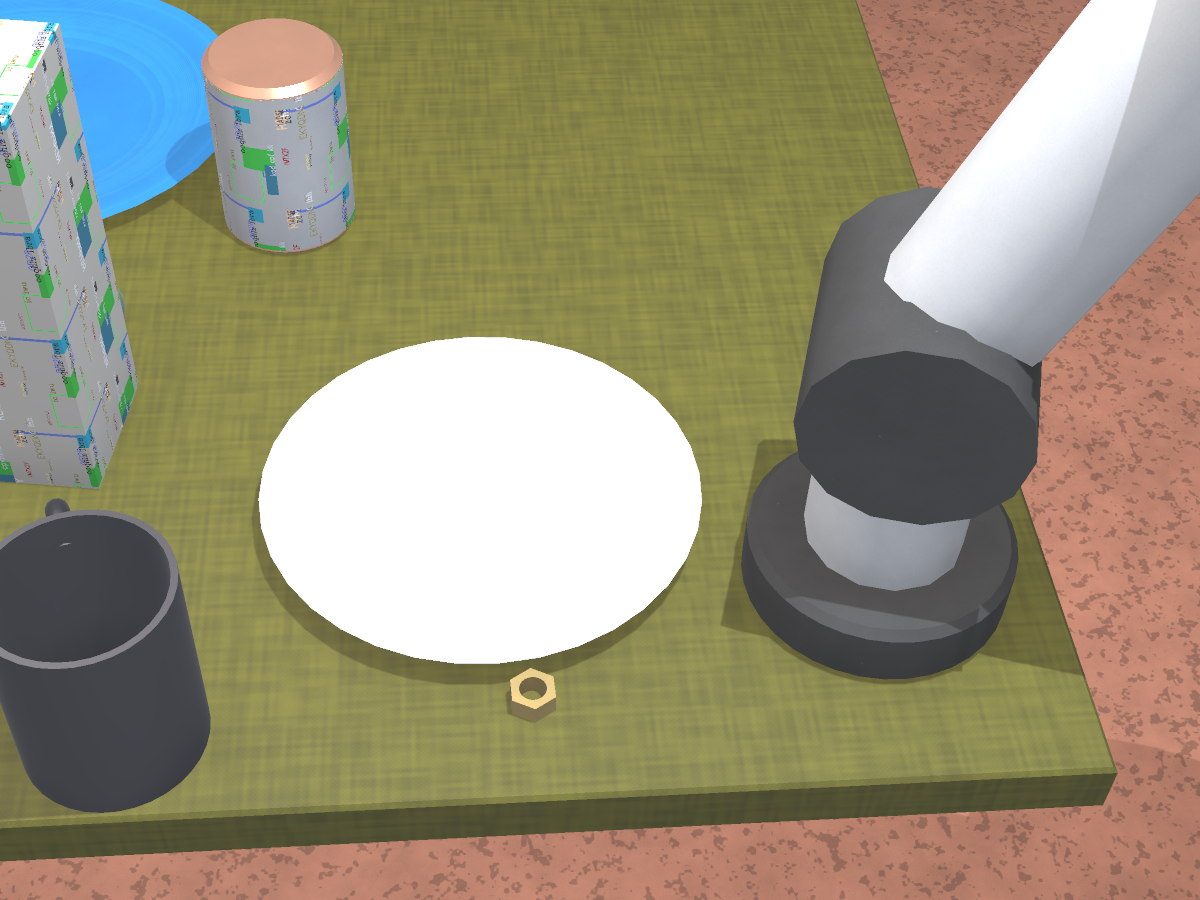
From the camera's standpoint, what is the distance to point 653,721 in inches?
29.62

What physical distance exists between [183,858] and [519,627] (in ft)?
2.370

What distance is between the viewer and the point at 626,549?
0.807m

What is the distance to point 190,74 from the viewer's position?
3.476 ft

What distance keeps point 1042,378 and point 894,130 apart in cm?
80.4

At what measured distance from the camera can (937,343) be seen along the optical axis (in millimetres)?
645

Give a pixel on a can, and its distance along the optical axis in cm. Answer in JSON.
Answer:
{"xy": [280, 134], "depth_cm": 90.0}

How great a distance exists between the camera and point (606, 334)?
0.925 m

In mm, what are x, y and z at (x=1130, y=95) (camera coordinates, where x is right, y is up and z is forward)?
(176, 118, 569)

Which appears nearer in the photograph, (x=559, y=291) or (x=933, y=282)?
(x=933, y=282)

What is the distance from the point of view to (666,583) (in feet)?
2.577

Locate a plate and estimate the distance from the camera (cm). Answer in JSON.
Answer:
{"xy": [480, 500], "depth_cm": 83.3}

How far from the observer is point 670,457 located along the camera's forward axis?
0.844 meters

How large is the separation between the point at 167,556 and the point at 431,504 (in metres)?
0.177

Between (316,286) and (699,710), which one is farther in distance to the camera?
(316,286)

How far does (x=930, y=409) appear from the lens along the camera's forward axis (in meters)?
0.661

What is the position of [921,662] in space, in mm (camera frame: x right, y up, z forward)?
(143, -95, 761)

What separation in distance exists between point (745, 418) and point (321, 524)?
22.6 cm
